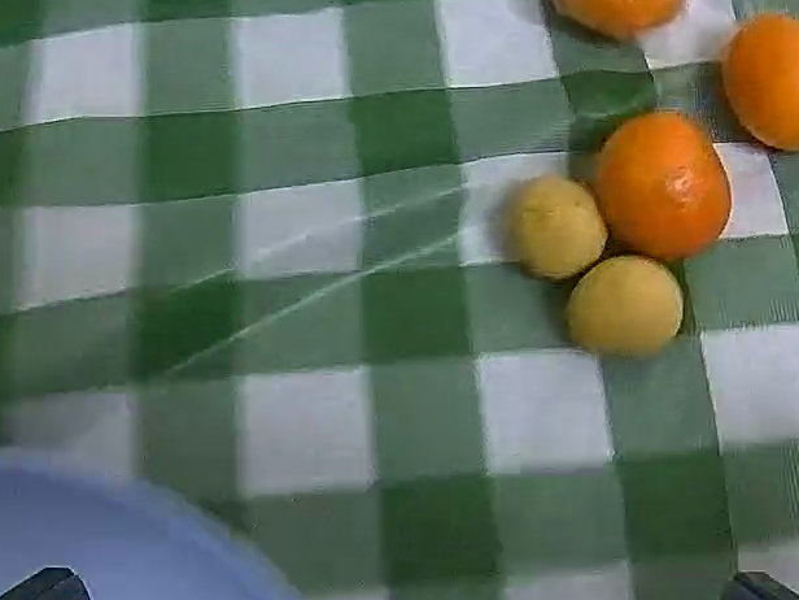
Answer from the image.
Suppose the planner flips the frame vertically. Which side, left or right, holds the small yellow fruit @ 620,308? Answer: right
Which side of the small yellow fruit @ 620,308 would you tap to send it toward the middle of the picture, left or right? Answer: right
